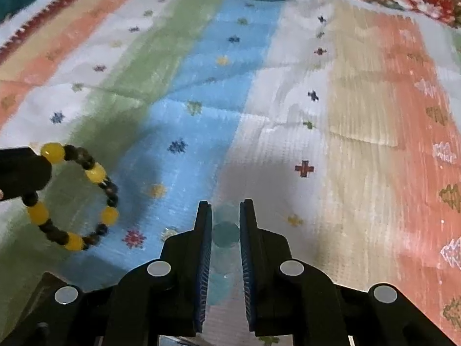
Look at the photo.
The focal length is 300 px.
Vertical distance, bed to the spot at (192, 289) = 0.181m
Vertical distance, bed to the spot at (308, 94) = 0.000m
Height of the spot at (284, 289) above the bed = 0.178m
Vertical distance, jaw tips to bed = 0.139m
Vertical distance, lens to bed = 0.263m
